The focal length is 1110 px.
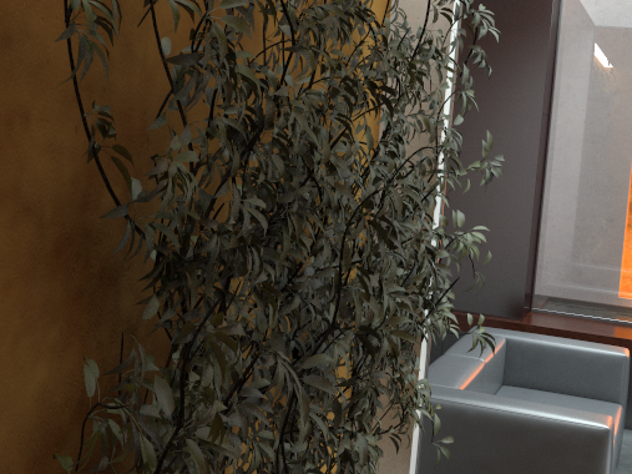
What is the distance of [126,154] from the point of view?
1981mm

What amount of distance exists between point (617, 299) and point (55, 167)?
244 inches

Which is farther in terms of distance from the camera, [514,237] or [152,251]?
[514,237]

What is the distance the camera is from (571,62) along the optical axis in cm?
769

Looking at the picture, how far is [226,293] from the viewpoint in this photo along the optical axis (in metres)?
2.37

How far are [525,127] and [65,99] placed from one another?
5.59 meters

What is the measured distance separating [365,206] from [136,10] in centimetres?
64

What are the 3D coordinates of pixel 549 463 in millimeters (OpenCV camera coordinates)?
(971, 937, 4717)

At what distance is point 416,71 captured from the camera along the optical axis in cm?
343

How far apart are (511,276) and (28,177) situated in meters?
5.74

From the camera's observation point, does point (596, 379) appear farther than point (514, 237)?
No

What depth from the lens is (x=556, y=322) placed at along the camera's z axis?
297 inches

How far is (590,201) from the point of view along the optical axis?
25.3ft

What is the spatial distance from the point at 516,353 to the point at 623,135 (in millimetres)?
2021

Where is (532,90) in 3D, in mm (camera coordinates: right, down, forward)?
(1441, -975, 7312)

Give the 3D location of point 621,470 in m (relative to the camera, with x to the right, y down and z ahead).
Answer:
(1.72, 1.31, 6.37)

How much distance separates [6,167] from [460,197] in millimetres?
5774

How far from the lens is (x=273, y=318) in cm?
196

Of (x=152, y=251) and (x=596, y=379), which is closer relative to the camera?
(x=152, y=251)

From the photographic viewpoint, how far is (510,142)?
7383 mm

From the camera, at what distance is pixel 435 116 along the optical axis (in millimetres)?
4304

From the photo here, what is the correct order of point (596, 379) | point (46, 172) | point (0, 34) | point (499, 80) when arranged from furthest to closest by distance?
point (499, 80)
point (596, 379)
point (46, 172)
point (0, 34)

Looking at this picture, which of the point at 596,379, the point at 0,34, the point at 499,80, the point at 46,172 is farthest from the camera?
the point at 499,80
